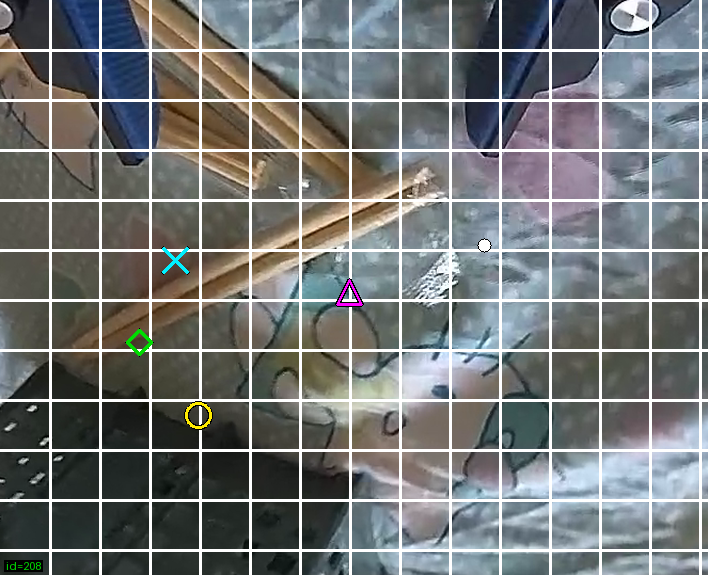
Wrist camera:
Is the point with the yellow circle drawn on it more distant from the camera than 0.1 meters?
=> yes
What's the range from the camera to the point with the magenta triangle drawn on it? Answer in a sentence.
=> That's 0.169 meters.
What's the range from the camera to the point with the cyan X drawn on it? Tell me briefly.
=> 0.199 meters.
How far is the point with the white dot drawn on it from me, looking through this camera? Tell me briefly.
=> 0.141 meters from the camera.
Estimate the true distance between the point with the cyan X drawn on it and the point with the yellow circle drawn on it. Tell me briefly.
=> About 0.074 meters, straight-line.
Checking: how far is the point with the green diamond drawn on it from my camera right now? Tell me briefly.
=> Looks like 0.236 meters.
